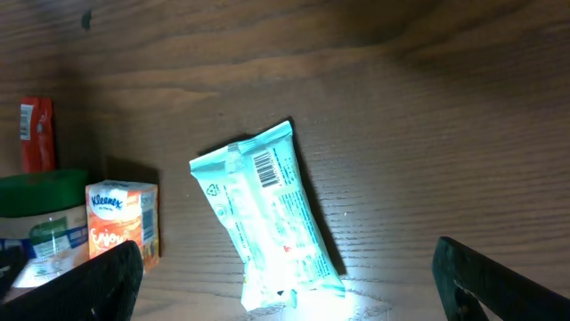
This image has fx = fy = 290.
If the barcode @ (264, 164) and the packet @ (121, 201) exchange spots in this image, where does the barcode sit relative to the packet @ (121, 201), left or right?
Answer:
Left.
If the image is rotated 180 degrees, which side of the green lid does the barcode end up on: left or right?
Answer:
Left.
If this photo were cut into a left photo and a right photo, which one, right or left, would the green lid mostly be missing from?
Answer:
Right.
